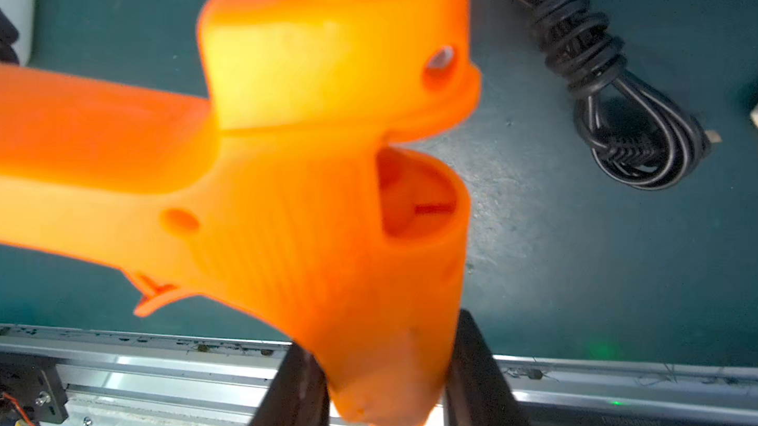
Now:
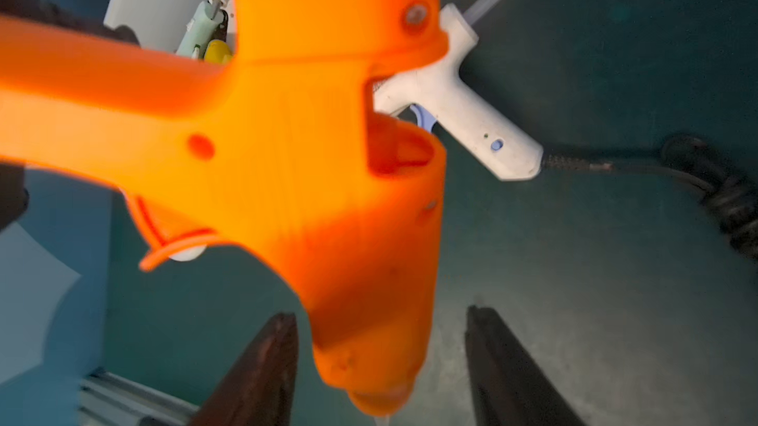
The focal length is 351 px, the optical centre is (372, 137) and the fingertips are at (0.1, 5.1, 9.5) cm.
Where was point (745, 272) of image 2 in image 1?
[552, 87]
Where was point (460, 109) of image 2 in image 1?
out of view
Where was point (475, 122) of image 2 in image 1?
out of view
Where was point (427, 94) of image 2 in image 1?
out of view
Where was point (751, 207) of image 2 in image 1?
[574, 16]
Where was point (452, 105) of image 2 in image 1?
out of view
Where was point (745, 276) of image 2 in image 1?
[551, 91]
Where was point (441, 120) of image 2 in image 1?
out of view
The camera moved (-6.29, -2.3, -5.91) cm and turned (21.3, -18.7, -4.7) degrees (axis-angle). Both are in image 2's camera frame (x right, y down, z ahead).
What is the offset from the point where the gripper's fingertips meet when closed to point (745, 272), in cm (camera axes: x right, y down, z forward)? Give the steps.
Match in image 1: (552, 87)
Lens distortion: small, but non-square pixels can throw off triangulation
Depth by eye ≈ 20.4 cm
Right of the camera ≈ 21.7 cm
Down from the camera ≈ 7.4 cm
From the fingertips = (right, down, depth) − fingertips = (21.7, 7.4, 20.4) − (0.1, 5.1, 9.5) = (21.6, 2.3, 10.9) cm
Between the fingers? no
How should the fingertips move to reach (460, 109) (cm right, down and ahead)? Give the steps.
Match in image 1: out of view, so can't triangulate
Depth by eye ≈ 28.0 cm
Right of the camera = (x − centre x) × depth ÷ focal length = (460 − 372) × 28.0 ÷ 351 = 7.0 cm
Down from the camera = (y − centre y) × depth ÷ focal length = (109 − 137) × 28.0 ÷ 351 = -2.2 cm
From the fingertips = (right, down, depth) − fingertips = (7.0, -2.2, 28.0) − (0.1, 5.1, 9.5) = (6.9, -7.3, 18.5) cm
Between the fingers? no
